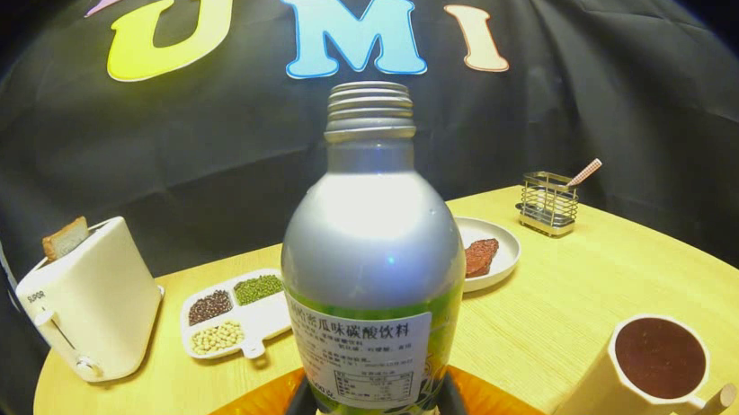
Q: Hey, which is nearer the camera, the bottle located at (371, 280) or pixel (533, 311)?
A: bottle located at (371, 280)
Q: In this picture, how far from the camera is the orange coaster located at (253, 411)? Use mm. Roughly is fine.
A: 81
Q: How far away does pixel (161, 333) sit from the point where this was shot? Use mm. Roughly is fine.
A: 268
Q: Depth to pixel (235, 144), please. Use mm. Roughly is fine.
A: 504
Q: What is the distance between the bottle located at (371, 280) and the orange coaster located at (253, 411), measured point to point? Use mm. Roughly is fine.
A: 82
